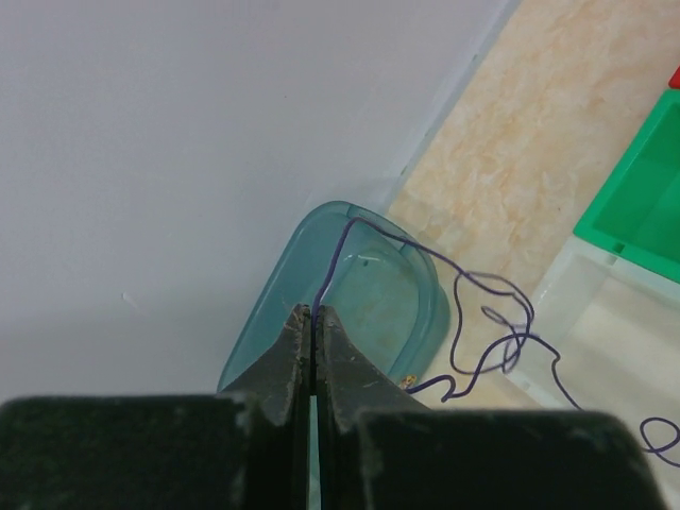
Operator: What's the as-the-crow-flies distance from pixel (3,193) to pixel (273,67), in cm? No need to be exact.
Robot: About 29 centimeters, straight-line.
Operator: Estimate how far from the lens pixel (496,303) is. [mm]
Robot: Estimated at 473 millimeters.
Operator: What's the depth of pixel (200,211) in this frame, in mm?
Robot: The camera is 521 millimeters from pixel (200,211).
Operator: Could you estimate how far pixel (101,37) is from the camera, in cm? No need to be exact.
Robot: 39 centimeters or so.
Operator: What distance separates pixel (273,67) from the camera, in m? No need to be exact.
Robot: About 0.48 meters from the camera.
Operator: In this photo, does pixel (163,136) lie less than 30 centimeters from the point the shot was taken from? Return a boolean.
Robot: False
